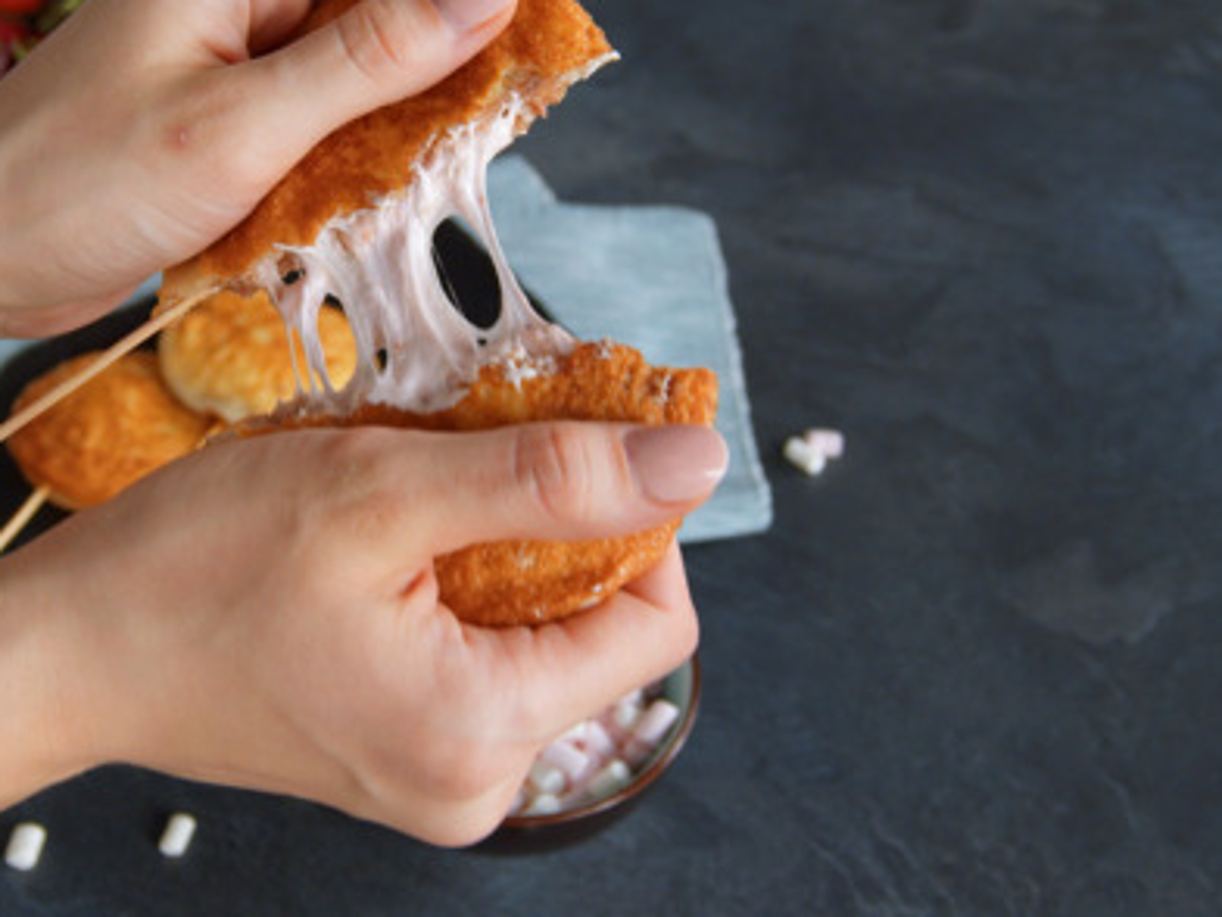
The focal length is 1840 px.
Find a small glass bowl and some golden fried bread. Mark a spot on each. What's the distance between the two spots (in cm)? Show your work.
Small glass bowl: at (618, 800), depth ≈ 41.4 cm
Golden fried bread: at (413, 319), depth ≈ 37.6 cm
Gap in the image plane ≈ 11.7 cm
Depth gap = 41.4 − 37.6 = 3.8 cm
Straight-line distance = √(gap in the image plane² + depth gap²) = √(11.7² + 3.8²) = 12.3 cm
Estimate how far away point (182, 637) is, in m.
0.329
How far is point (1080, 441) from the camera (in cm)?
53.6
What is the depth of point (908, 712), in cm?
48.3
